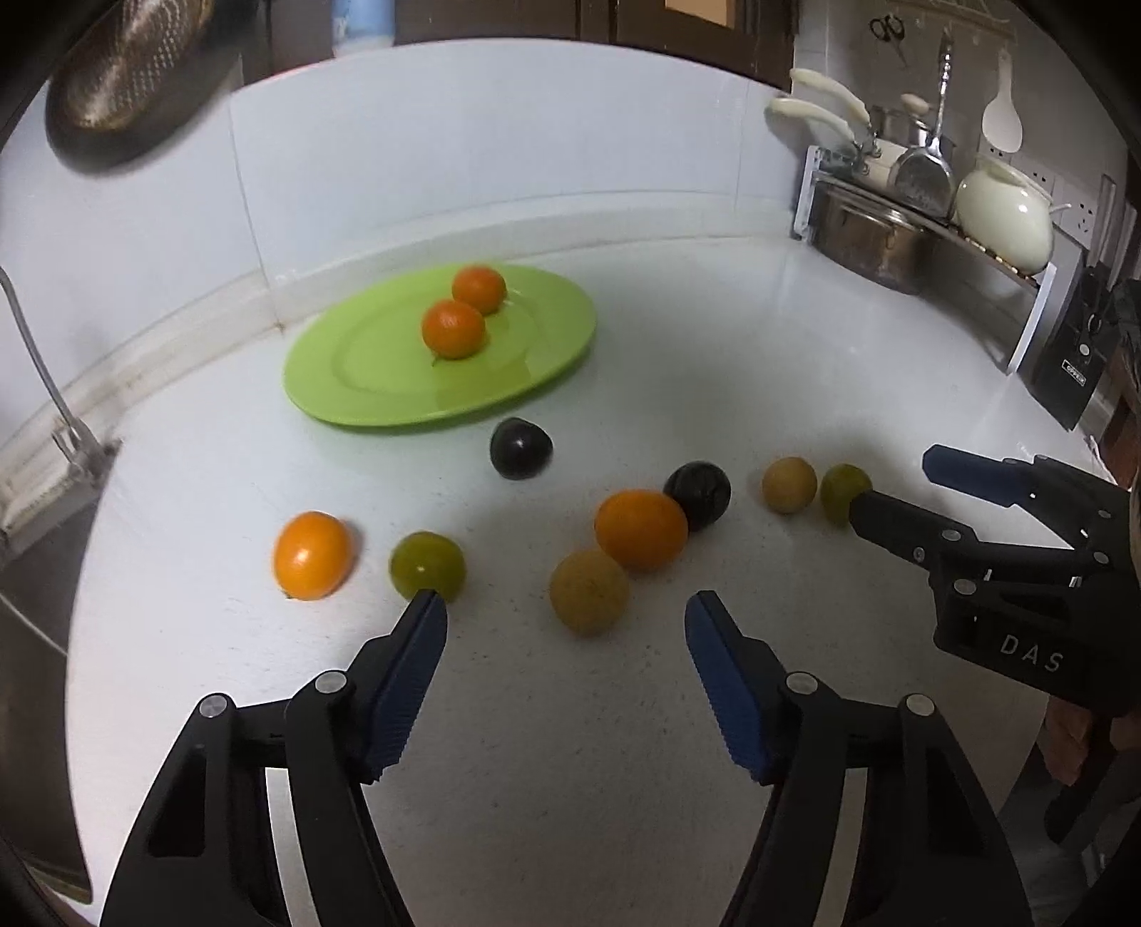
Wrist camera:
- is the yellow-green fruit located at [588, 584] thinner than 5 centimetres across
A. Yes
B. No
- A. Yes
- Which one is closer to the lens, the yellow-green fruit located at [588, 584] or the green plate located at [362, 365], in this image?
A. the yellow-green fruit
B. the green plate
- A. the yellow-green fruit
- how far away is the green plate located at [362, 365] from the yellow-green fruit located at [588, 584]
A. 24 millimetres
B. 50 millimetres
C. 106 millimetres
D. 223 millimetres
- D. 223 millimetres
